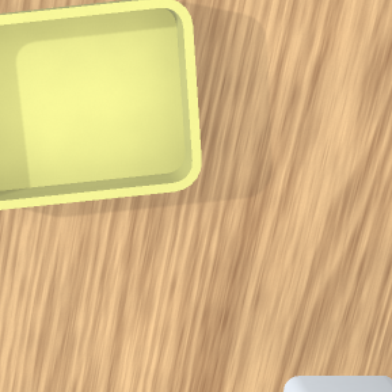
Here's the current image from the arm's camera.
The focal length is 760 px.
**Tell me the distance from the camera to the spot at 274,147. Use a full sentence.**
Looking through the camera, the spot at 274,147 is about 39.0 centimetres away.

**distance from camera to the spot at 262,40? Tell me briefly.**
The depth of the spot at 262,40 is 37.3 centimetres.

**Kindly provide the distance between the tray at 69,103 and the spot at 314,285. Use a full sentence.**
The actual distance between the tray at 69,103 and the spot at 314,285 is close to 15.8 centimetres.

**Distance from camera to the tray at 69,103: does it exceed 60 centimetres?**
no

